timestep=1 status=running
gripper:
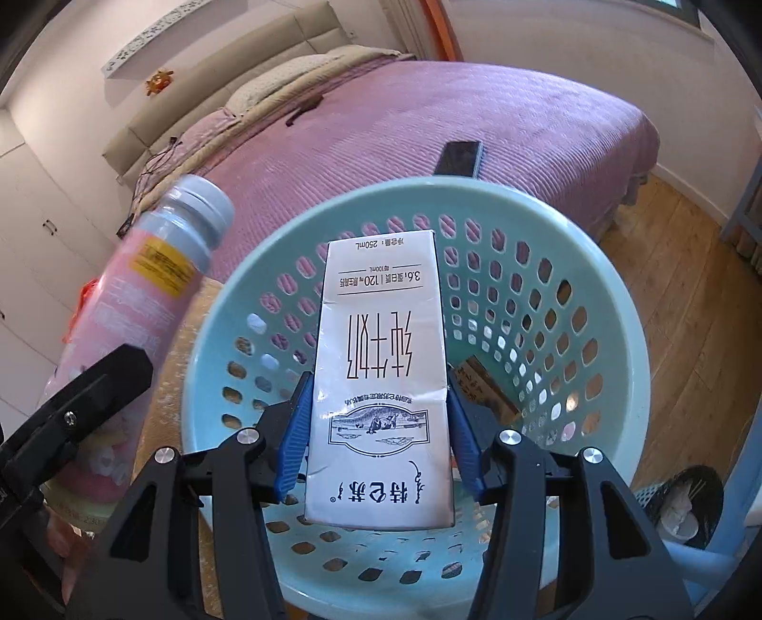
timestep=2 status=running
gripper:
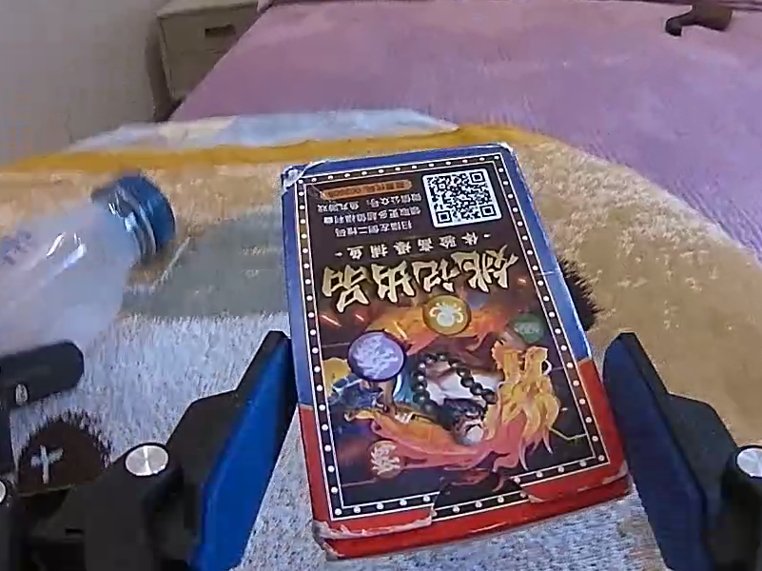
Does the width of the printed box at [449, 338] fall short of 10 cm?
Yes
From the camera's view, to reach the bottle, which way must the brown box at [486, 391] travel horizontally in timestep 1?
Left
